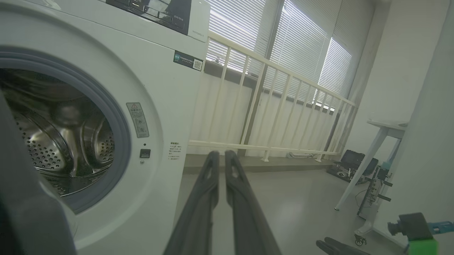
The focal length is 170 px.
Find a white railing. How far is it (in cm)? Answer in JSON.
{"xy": [344, 105], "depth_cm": 239.7}
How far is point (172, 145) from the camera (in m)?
0.421
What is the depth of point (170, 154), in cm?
42.6
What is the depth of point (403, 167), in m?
1.007
